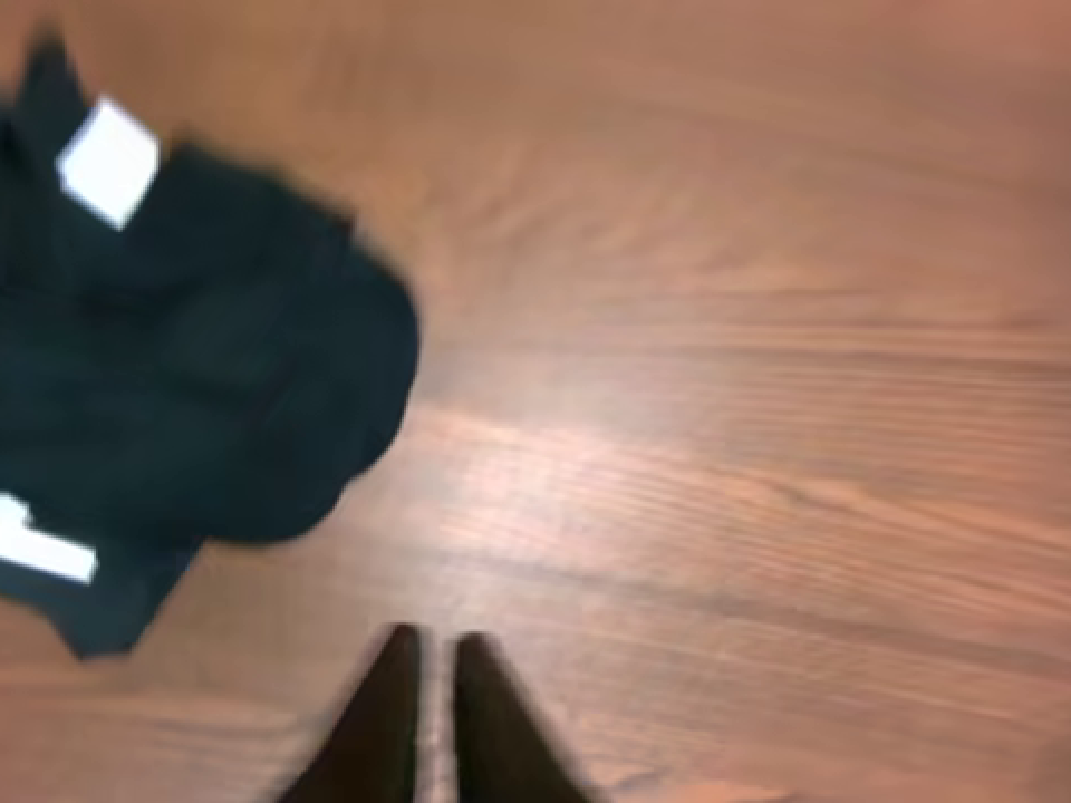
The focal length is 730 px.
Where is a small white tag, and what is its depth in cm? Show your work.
Position in the image: (110, 159)
Endpoints: (83, 202), (138, 124)
Apparent size = √((138 − 83)² + (202 − 124)²) = 95 px
Actual size ≈ 3.8 cm
Distance from the camera = focal length × actual size / apparent size = 730 × 3.8 / 95 = 29.2 cm
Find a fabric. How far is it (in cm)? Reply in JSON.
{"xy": [130, 387], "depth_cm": 30.7}
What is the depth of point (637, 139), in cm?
42.7
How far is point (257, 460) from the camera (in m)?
0.331
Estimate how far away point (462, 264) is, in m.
0.402
